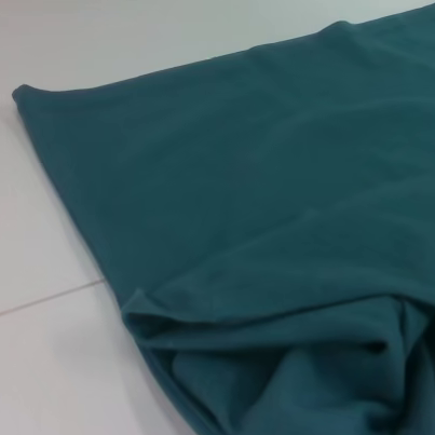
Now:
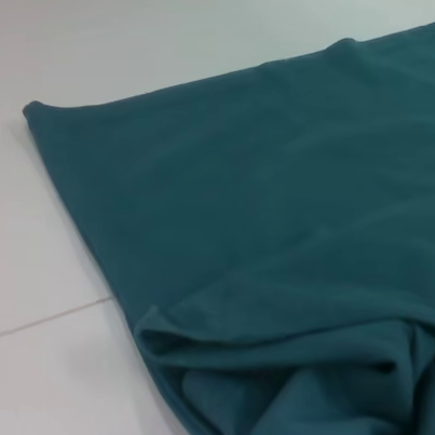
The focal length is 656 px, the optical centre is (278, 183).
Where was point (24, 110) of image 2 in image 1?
[13, 94]
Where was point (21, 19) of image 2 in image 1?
[12, 4]
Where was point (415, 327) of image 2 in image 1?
[404, 304]
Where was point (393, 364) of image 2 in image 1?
[384, 343]
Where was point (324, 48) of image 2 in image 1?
[317, 30]
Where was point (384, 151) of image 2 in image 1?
[377, 134]
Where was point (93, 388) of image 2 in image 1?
[83, 370]
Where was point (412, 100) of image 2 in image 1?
[406, 83]
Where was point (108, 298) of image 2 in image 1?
[99, 281]
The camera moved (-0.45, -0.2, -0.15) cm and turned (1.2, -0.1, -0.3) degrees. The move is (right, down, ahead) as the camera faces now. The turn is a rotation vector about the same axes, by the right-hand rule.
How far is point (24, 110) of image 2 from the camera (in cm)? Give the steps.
Same point in image 1: (13, 94)
Lens distortion: small
Without the rotation = (13, 94) rotated by (-1.2, 0.1, 0.3) degrees = (15, 107)
Disparity in x = 15 - 24 = -9 px, too small to triangulate
Depth by eye ≈ 45.9 cm
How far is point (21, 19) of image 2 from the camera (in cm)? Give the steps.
Same point in image 1: (12, 4)
Lens distortion: small
Without the rotation = (12, 4) rotated by (-1.2, 0.1, 0.3) degrees = (16, 17)
Disparity in x = 16 - 21 = -5 px, too small to triangulate
Depth by eye ≈ 60.8 cm
